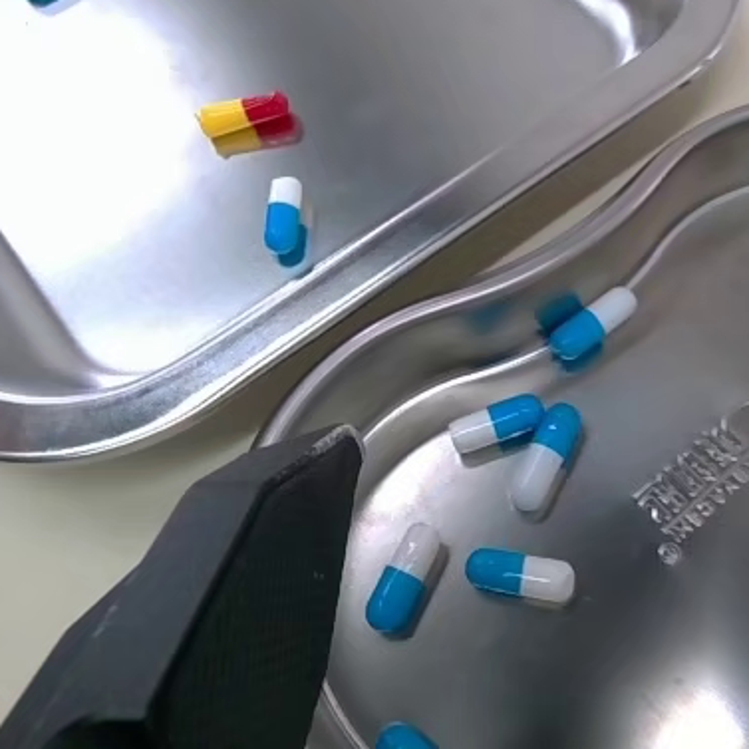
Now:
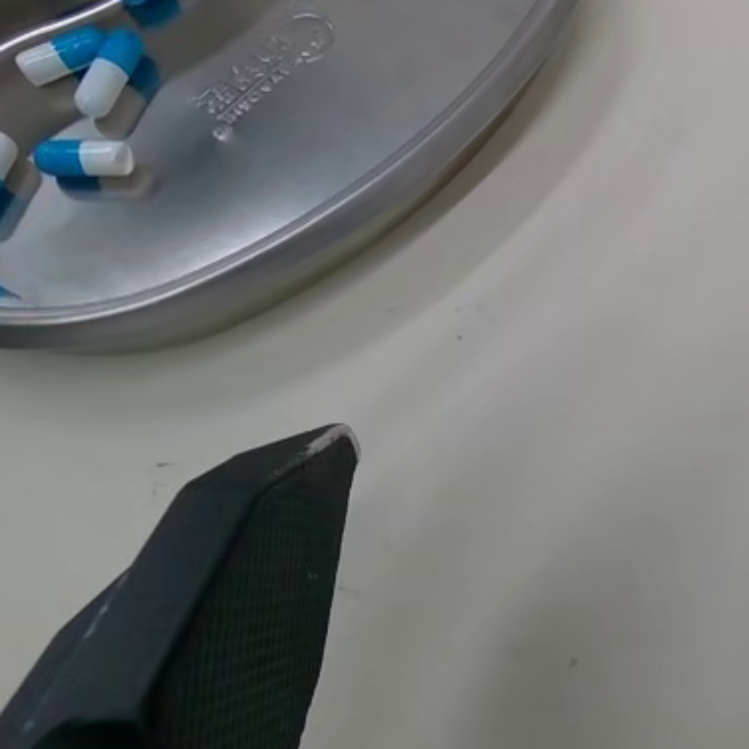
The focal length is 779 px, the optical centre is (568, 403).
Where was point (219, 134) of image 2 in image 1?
[666, 555]
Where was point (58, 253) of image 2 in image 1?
[478, 689]
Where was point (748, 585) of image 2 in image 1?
out of view
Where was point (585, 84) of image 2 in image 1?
out of view
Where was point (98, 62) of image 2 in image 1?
[538, 448]
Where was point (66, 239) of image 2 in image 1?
[487, 670]
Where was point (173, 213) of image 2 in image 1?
[611, 657]
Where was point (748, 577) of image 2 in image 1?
out of view
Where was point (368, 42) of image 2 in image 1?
out of view
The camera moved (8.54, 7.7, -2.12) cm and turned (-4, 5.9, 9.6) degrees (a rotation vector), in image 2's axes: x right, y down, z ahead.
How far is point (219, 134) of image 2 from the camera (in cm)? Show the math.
Same point in image 1: (666, 555)
Lens distortion: small
Without the rotation = (666, 555) rotated by (4, -5.9, -9.6) degrees = (604, 487)
Disparity in x = 604 - 219 = 385 px
Pixels from centre = 604 - 568 = 36 px
Depth = (focal length × move right - pixels from centre × move ahead) / disparity = (779 × 8.54 - 36 × (-2.12)) / 385 = (6652.66 - (-76.32)) / 385 = 6728.98 / 385 = 17.5 cm
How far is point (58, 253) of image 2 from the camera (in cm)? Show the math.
Same point in image 1: (478, 689)
Lens distortion: small
Without the rotation = (478, 689) rotated by (4, -5.9, -9.6) degrees = (443, 650)
Disparity in y = 650 - 253 = 397 px
Pixels from centre = 650 - 403 = 247 px
Depth = (focal length × move down - pixels from centre × move ahead) / disparity = (779 × 7.7 - 247 × (-2.12)) / 397 = (5998.3 - (-523.64)) / 397 = 6521.94 / 397 = 16.4 cm
